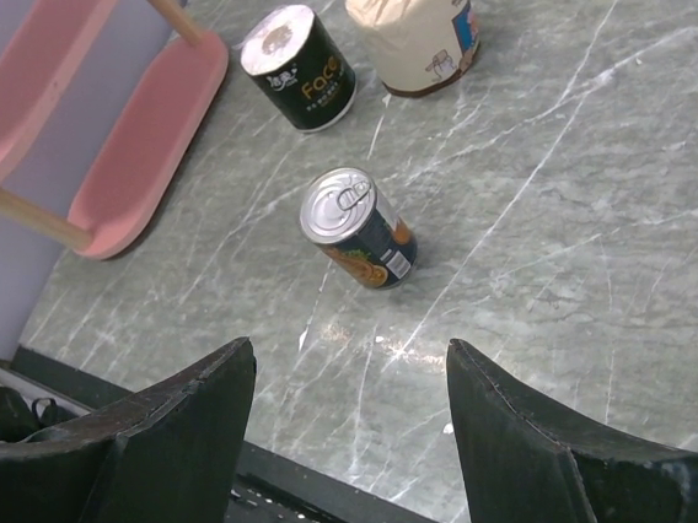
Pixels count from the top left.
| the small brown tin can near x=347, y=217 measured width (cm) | 6.8 |
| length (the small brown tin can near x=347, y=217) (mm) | 125 |
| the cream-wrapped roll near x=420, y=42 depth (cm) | 48.0 |
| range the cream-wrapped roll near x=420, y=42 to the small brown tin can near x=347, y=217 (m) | 0.220 |
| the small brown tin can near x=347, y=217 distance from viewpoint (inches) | 15.5 |
